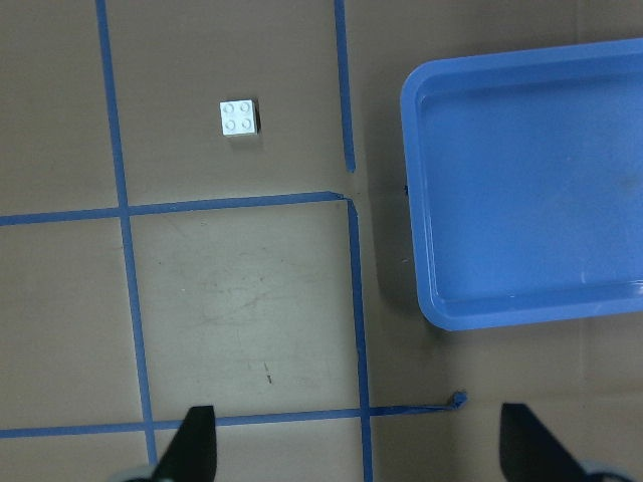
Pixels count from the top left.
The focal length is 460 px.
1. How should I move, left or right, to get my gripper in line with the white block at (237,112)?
left
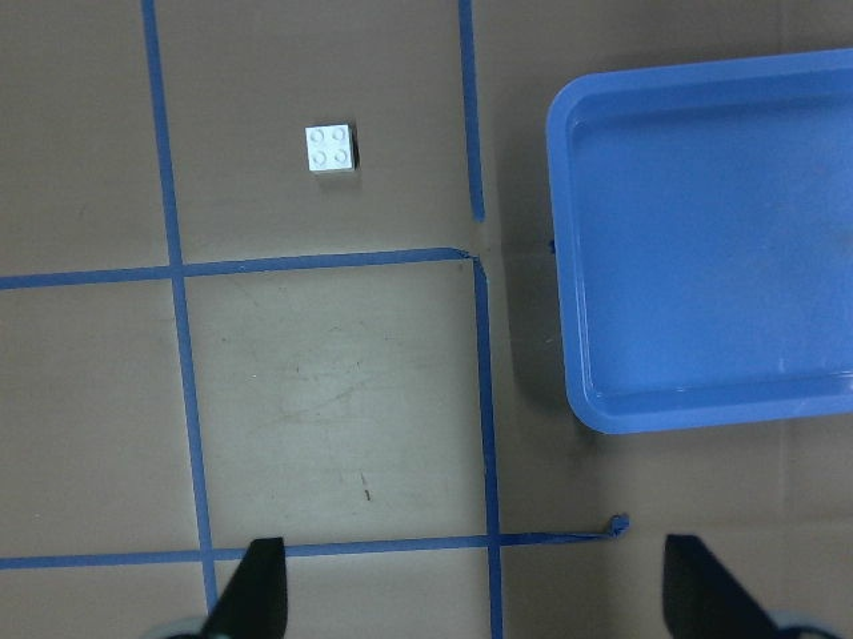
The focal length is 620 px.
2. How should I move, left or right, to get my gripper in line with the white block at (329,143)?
left
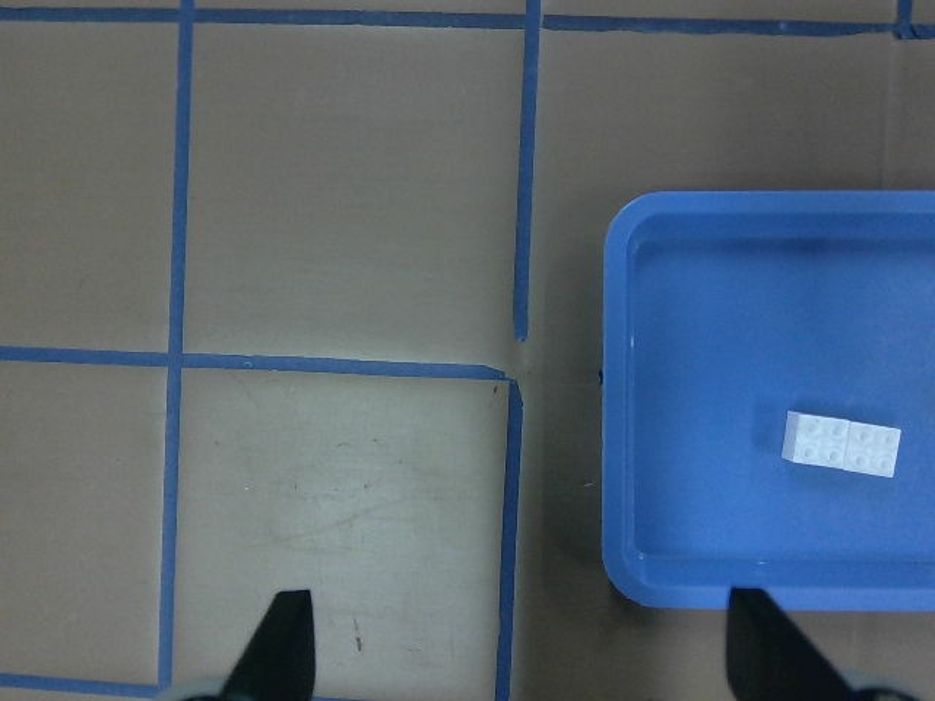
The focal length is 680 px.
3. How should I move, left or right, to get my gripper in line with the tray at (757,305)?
right
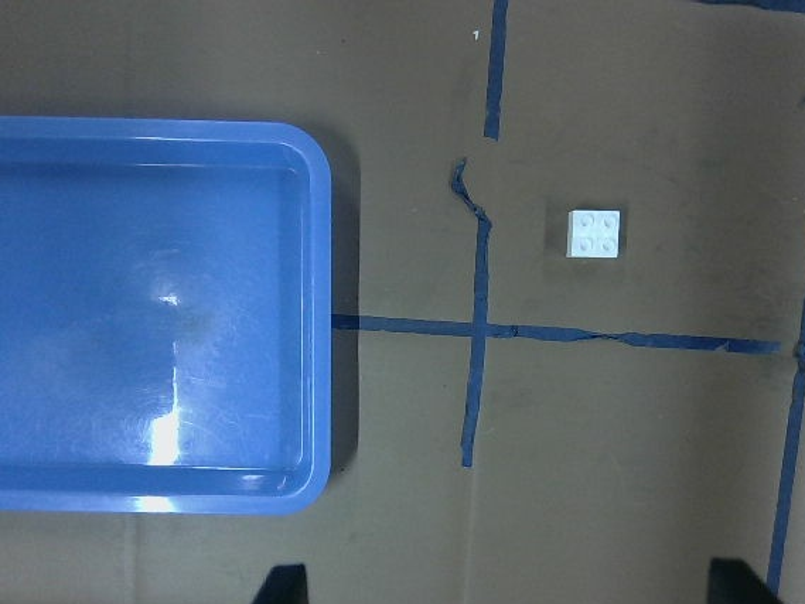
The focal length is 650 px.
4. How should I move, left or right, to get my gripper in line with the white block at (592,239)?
right
